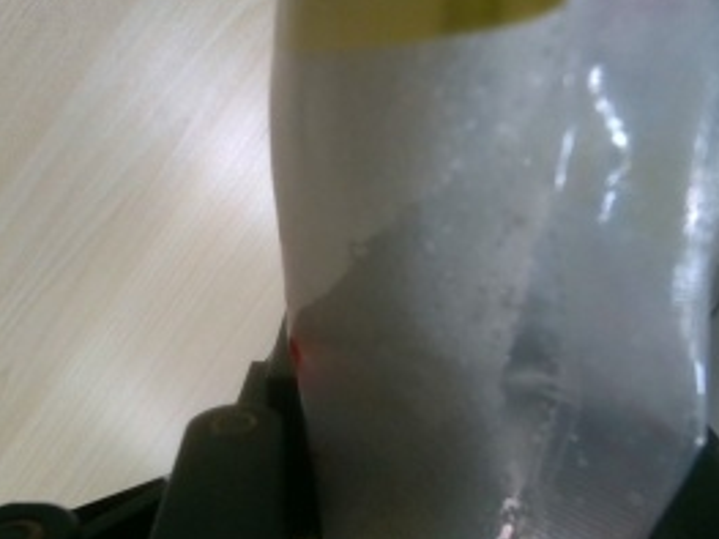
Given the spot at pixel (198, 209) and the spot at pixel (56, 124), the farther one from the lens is the spot at pixel (198, 209).
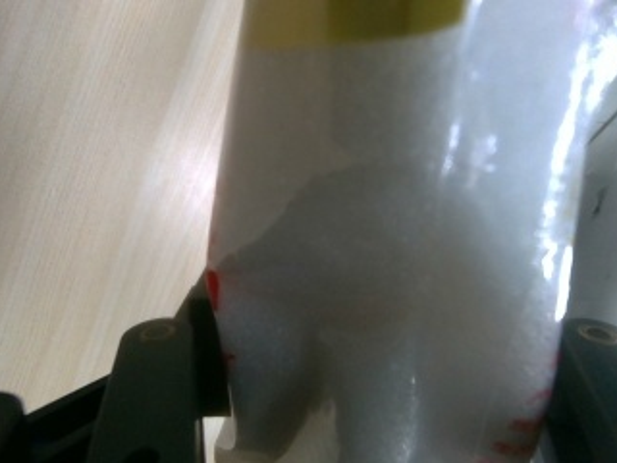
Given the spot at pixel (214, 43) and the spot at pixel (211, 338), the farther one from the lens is the spot at pixel (214, 43).
